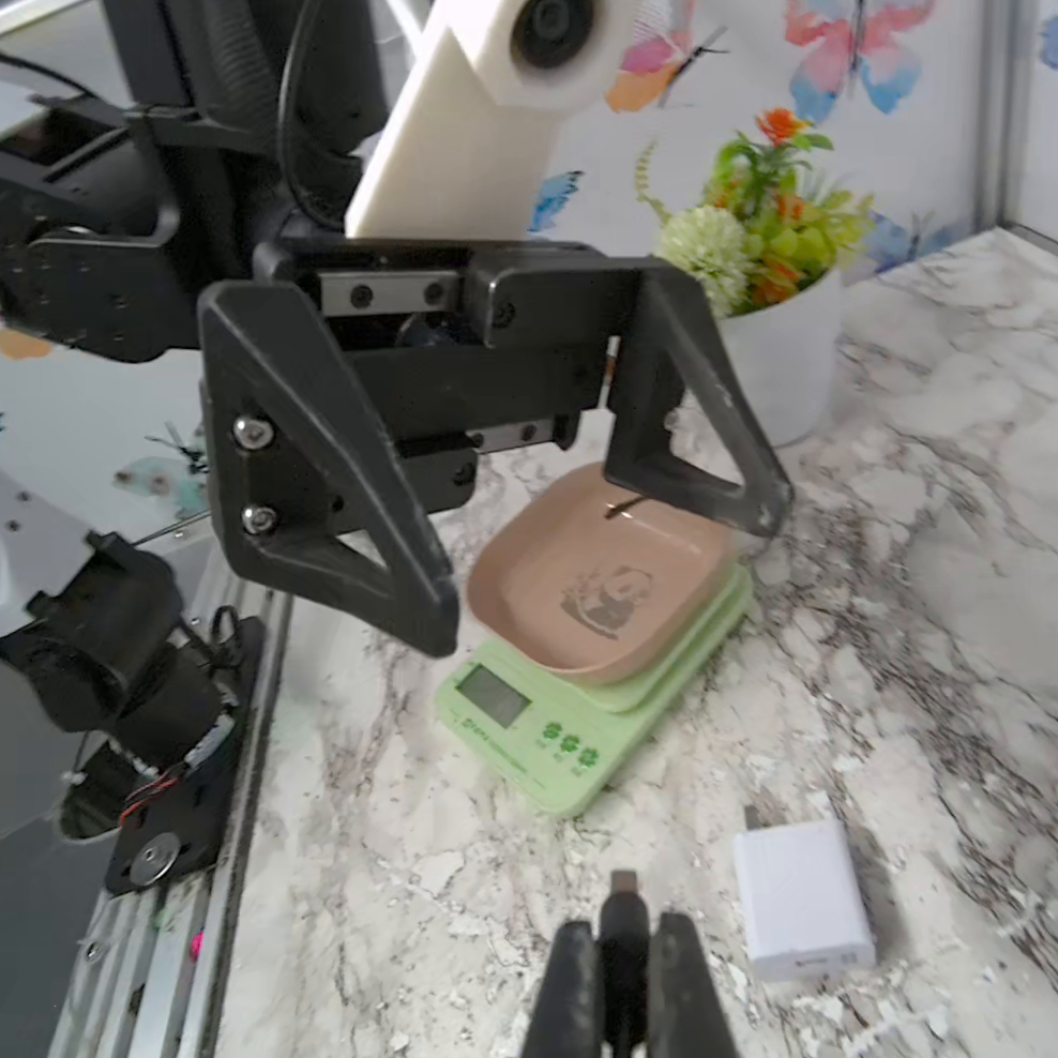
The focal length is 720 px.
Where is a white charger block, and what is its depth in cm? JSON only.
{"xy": [796, 873], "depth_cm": 30.9}
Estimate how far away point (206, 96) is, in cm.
19.5
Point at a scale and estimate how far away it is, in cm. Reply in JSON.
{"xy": [553, 735], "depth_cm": 40.1}
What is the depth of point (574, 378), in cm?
20.5
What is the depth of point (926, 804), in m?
0.338
